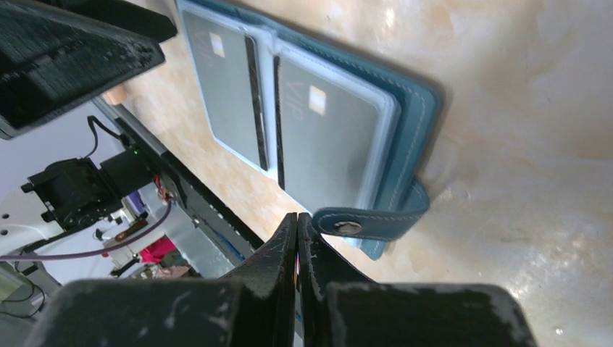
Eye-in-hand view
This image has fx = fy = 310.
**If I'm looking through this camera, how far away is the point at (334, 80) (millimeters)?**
115 mm.

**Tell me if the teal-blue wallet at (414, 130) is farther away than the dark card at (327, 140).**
No.

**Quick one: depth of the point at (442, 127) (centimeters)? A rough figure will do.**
11 cm.

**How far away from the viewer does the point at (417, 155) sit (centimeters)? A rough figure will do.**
11 cm.

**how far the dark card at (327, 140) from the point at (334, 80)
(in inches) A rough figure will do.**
1 in.

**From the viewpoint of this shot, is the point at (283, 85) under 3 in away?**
No.

